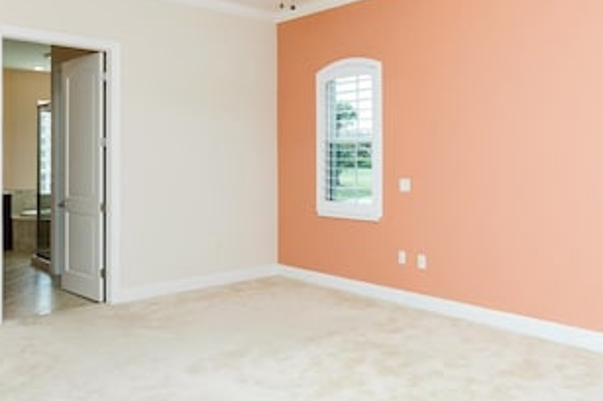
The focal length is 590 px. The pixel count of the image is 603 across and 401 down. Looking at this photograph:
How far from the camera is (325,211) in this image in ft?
20.3

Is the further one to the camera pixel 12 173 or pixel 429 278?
pixel 12 173

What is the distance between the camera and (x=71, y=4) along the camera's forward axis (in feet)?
17.1

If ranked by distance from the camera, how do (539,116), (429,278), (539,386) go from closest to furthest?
(539,386) → (539,116) → (429,278)

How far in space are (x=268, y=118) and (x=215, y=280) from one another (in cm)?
186

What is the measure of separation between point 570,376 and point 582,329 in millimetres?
665

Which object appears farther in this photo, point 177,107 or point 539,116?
point 177,107

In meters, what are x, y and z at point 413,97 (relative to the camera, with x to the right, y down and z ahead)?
(1.01, -0.93, 5.22)

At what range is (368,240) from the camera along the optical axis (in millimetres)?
5735

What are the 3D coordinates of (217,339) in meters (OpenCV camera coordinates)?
(-0.61, 1.01, 4.50)

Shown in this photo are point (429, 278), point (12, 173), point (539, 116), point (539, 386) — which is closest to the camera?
point (539, 386)

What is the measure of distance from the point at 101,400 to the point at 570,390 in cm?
263

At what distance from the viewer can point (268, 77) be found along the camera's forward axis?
6643 mm

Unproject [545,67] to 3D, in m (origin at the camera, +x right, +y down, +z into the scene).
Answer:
(1.81, -0.99, 4.25)

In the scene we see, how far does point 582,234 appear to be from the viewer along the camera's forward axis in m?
4.11

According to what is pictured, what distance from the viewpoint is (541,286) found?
437cm

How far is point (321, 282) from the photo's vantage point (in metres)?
6.28

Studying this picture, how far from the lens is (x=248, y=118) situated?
651cm

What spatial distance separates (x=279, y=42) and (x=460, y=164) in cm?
280

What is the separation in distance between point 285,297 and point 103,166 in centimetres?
210

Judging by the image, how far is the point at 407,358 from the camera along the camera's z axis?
13.0 ft

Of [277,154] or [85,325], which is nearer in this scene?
[85,325]

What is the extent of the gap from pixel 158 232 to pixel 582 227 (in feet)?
12.5
